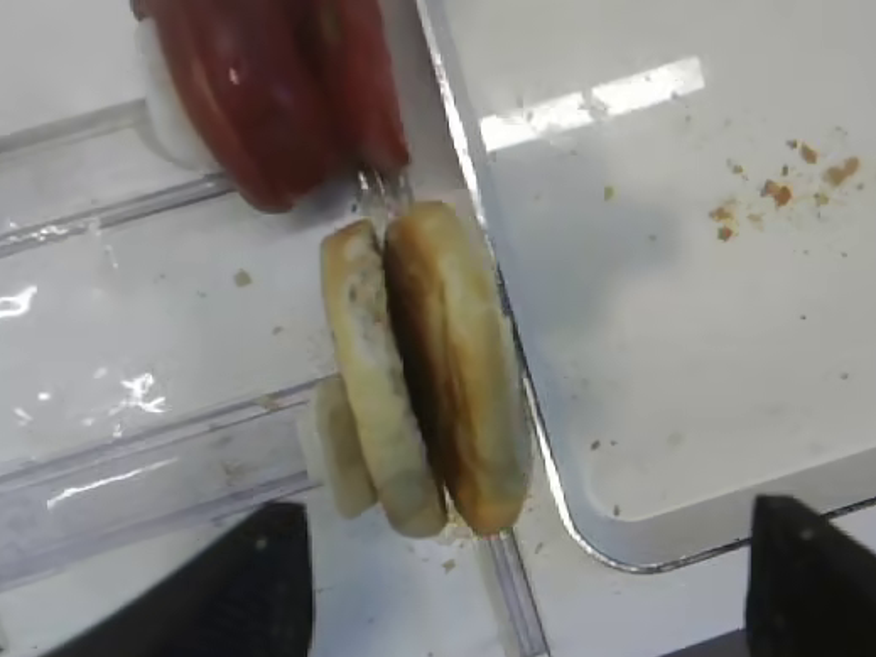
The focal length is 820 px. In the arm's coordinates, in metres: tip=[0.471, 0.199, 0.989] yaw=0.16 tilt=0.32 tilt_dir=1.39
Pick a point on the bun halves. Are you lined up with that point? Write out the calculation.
Bun halves: at (432, 389)
Where the gripper would land: (494, 465)
Error right in the image ≈ -0.014 m
Error up in the image ≈ 0.015 m
Image right, in the arm's axes = (cos(yaw), sin(yaw)) = (cos(0.16), sin(0.16)) = (0.987, 0.159)
Image up, in the arm's axes = (-sin(yaw), cos(yaw)) = (-0.159, 0.987)
Move = error right · image right + error up · image up = -0.014 · (0.987, 0.159) + 0.015 · (-0.159, 0.987) = (-0.016, 0.013) m
New position = tip + move = (0.471, 0.199) + (-0.016, 0.013) = (0.455, 0.212) m
Distance to move = √((-0.016)² + 0.013²) = 0.021 m
Lined up (within 0.02 m)? 0.021 ≥ 0.02, so no
